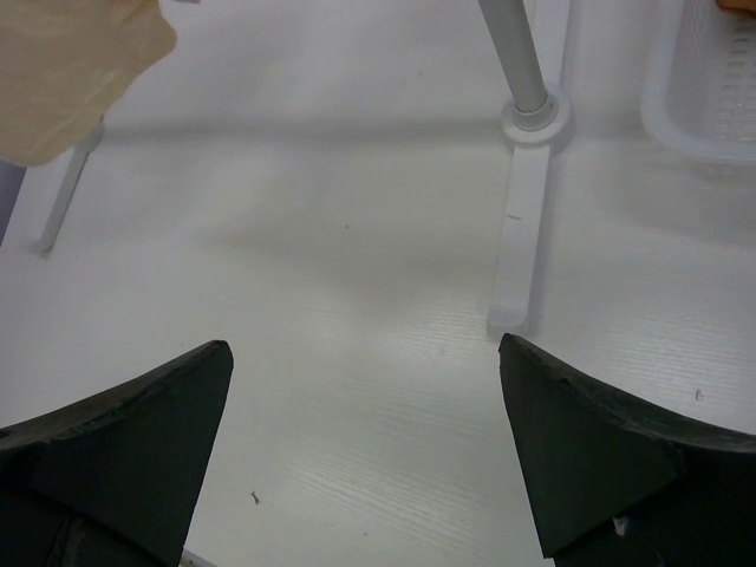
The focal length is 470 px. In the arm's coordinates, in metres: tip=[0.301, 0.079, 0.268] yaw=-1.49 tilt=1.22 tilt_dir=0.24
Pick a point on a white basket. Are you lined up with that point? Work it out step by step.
White basket: pixel (699, 91)
Spot straight below the gripper: (505, 400)
Offset right in the image ≈ 0.170 m
Offset up in the image ≈ 0.218 m
Image right, in the arm's axes = (cos(yaw), sin(yaw)) = (cos(-1.49), sin(-1.49)) = (0.081, -0.997)
Image up, in the arm's axes = (-sin(yaw), cos(yaw)) = (0.997, 0.081)
Move = offset right × image right + offset up × image up = 0.170 × (0.081, -0.997) + 0.218 × (0.997, 0.081) = (0.231, -0.152) m
Target = tip + move = (0.301, 0.079) + (0.231, -0.152) = (0.532, -0.073) m
Length of the move = √(0.231² + (-0.152)²) = 0.277 m
Lined up (within 0.02 m)? 0.277 ≥ 0.02, so no
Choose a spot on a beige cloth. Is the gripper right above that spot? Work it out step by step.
Beige cloth: pixel (72, 53)
Spot straight below the gripper: (505, 400)
Offset right in the image ≈ -0.266 m
Offset up in the image ≈ 0.259 m
Image right, in the arm's axes = (cos(yaw), sin(yaw)) = (cos(-1.49), sin(-1.49)) = (0.081, -0.997)
Image up, in the arm's axes = (-sin(yaw), cos(yaw)) = (0.997, 0.081)
Move = offset right × image right + offset up × image up = -0.266 × (0.081, -0.997) + 0.259 × (0.997, 0.081) = (0.237, 0.286) m
Target = tip + move = (0.301, 0.079) + (0.237, 0.286) = (0.538, 0.365) m
Length of the move = √(0.237² + 0.286²) = 0.371 m
Lined up (within 0.02 m)? 0.371 ≥ 0.02, so no
